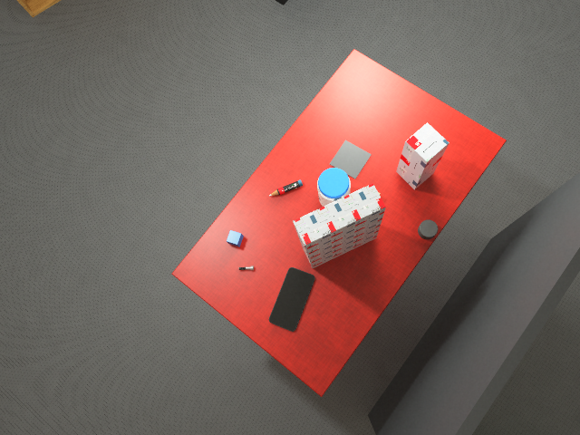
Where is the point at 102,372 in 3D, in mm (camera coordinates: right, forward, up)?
(-761, 2005, -632)

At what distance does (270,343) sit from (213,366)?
2.677 feet

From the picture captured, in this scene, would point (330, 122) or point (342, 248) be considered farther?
point (330, 122)

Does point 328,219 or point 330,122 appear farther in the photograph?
point 330,122

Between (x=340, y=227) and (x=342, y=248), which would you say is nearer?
(x=340, y=227)

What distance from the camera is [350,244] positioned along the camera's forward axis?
3.955ft

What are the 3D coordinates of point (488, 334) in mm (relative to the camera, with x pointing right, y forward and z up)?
(402, 995, -237)

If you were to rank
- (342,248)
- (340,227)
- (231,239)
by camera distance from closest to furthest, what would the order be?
(340,227), (342,248), (231,239)

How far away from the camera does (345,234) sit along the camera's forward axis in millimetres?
1079

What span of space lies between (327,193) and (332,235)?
0.20 meters

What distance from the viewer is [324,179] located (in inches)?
47.87

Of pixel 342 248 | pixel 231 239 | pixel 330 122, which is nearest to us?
pixel 342 248

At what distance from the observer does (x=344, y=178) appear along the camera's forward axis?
3.974ft

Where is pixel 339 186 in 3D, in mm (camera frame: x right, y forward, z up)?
(121, 1208, 77)

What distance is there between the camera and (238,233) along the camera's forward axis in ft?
4.25

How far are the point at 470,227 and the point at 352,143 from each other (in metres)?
0.90

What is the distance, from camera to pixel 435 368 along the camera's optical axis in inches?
49.91

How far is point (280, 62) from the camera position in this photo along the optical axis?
7.544 ft

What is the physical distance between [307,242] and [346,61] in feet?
2.21

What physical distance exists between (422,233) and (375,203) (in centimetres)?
29.3

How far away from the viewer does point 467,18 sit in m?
2.26

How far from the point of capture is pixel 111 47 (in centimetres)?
241.7

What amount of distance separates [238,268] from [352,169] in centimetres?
40.8
